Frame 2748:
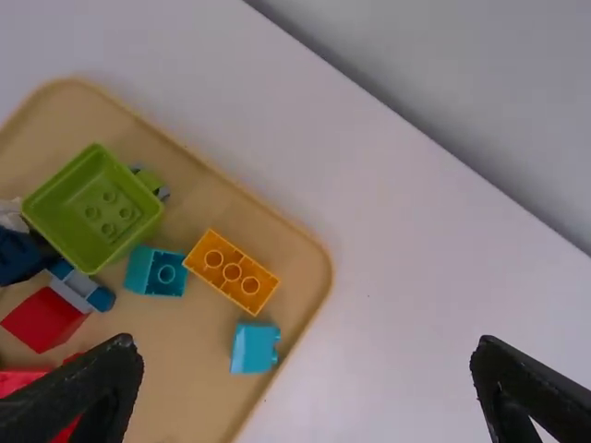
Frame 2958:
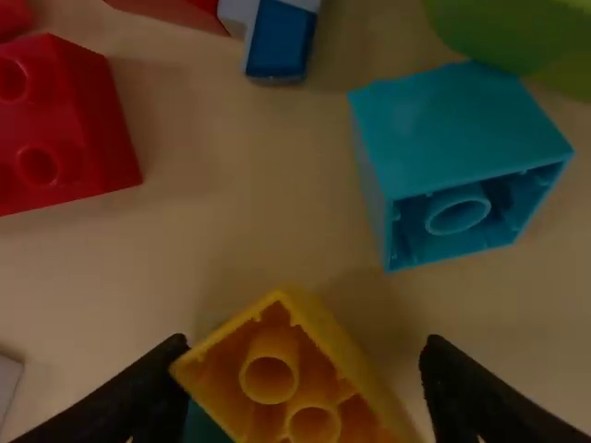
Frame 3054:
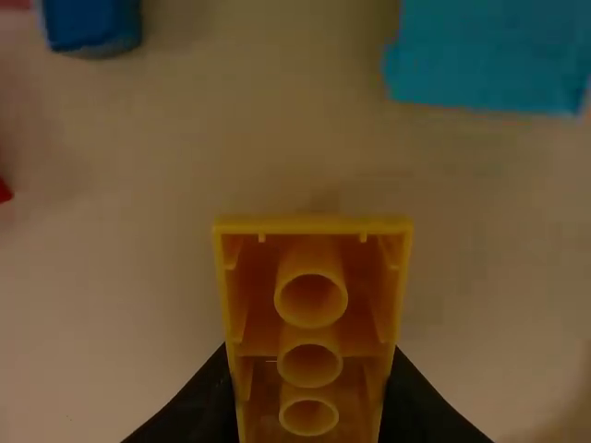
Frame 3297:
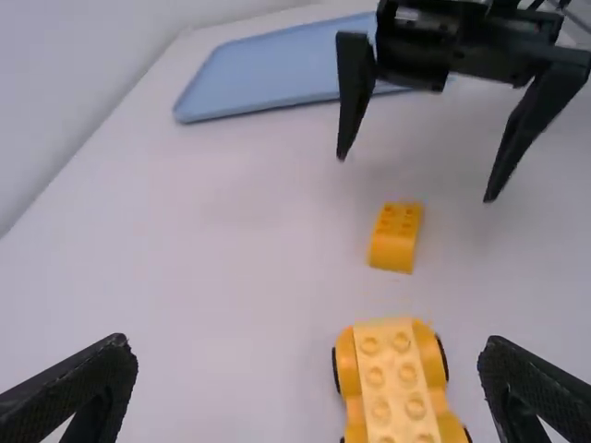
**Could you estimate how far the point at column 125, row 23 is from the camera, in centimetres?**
67.2 centimetres

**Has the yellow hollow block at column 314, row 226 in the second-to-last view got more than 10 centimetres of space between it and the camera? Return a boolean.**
False

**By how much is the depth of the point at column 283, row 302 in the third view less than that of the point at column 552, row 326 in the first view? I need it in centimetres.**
24.7 centimetres

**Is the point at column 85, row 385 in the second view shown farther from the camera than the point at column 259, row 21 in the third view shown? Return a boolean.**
True

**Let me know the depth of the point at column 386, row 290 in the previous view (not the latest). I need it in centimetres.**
7.2 centimetres

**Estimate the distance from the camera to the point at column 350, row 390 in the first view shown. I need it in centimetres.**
28.6 centimetres

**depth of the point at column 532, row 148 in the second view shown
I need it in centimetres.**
6.1 centimetres

